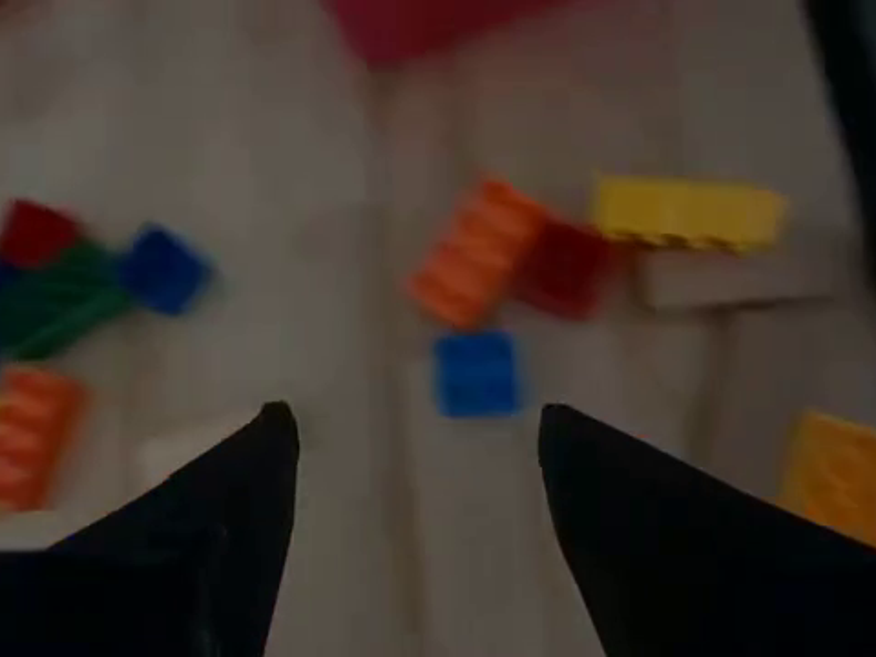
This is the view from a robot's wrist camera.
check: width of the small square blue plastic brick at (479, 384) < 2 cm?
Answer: No.
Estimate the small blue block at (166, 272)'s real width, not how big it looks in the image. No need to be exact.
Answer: 4 cm.
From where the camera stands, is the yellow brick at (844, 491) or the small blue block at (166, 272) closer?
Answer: The yellow brick.
